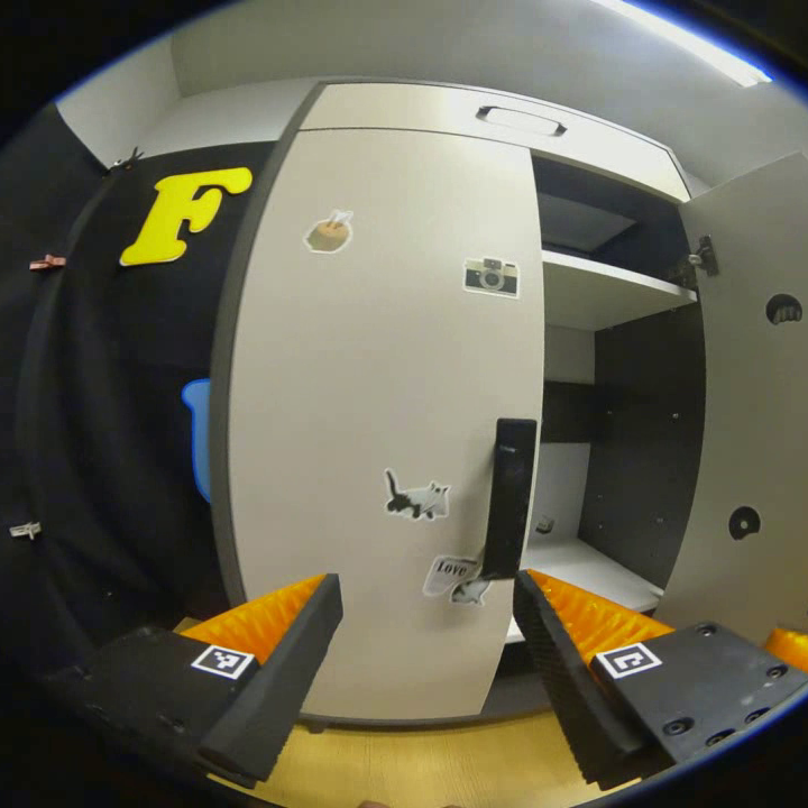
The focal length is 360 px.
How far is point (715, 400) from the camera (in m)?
0.31
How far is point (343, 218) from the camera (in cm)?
26.5
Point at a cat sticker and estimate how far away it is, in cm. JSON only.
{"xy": [418, 503], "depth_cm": 27.8}
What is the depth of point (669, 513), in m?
0.38
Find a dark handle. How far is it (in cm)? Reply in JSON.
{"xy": [512, 469], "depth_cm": 25.2}
